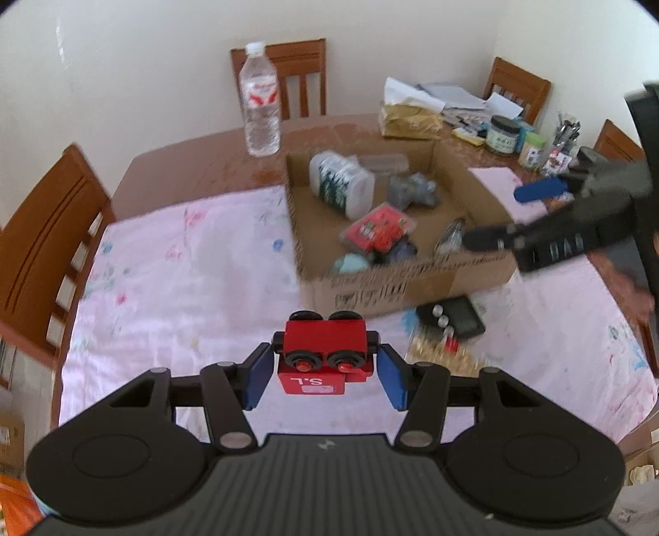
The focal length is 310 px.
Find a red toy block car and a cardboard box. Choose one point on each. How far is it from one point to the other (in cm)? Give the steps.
Red toy block car: pixel (321, 354), depth ≈ 13.5 cm
Cardboard box: pixel (383, 289), depth ≈ 27.8 cm
Difference across the image ≈ 5.9 cm
Depth difference = 27.8 − 13.5 = 14.3 cm
Straight-line distance = √(difference across the image² + depth difference²) = √(5.9² + 14.3²) = 15.5 cm
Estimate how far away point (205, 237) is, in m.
0.392
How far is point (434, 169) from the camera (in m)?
0.463
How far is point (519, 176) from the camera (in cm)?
51.4
